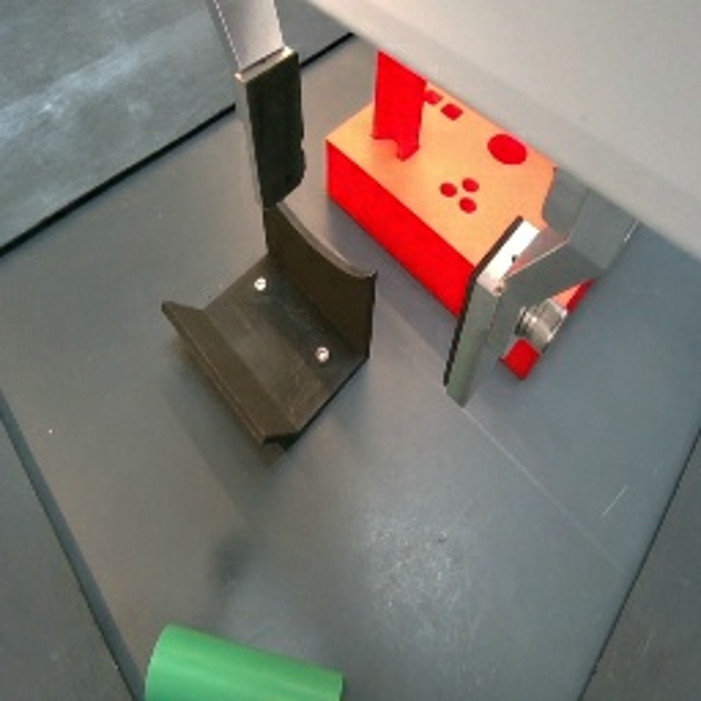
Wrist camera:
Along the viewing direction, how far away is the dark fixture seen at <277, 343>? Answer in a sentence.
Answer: Looking through the camera, the dark fixture seen at <277, 343> is about 338 mm away.
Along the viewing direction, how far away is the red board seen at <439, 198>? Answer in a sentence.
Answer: Looking through the camera, the red board seen at <439, 198> is about 356 mm away.
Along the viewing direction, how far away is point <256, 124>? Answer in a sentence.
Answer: Looking through the camera, point <256, 124> is about 149 mm away.
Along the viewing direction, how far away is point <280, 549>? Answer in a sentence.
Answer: Looking through the camera, point <280, 549> is about 276 mm away.
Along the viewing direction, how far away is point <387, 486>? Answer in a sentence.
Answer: Looking through the camera, point <387, 486> is about 296 mm away.
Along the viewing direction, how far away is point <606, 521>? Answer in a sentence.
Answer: Looking through the camera, point <606, 521> is about 287 mm away.
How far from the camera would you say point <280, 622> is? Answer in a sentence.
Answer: The distance between the lens and point <280, 622> is 257 mm.
